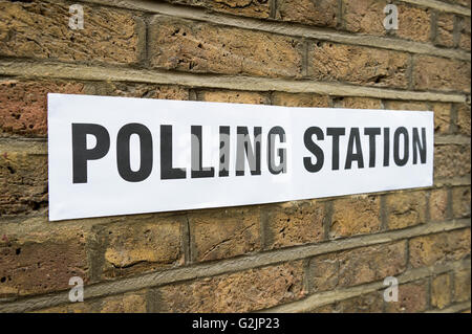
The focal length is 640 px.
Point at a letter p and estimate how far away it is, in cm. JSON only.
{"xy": [86, 152], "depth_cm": 66.2}
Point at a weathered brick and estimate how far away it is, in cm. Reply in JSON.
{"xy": [234, 291], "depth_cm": 75.6}
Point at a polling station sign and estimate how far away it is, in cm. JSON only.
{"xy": [224, 154], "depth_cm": 72.8}
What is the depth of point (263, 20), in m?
0.757
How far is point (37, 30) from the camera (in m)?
0.647
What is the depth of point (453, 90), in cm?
93.1
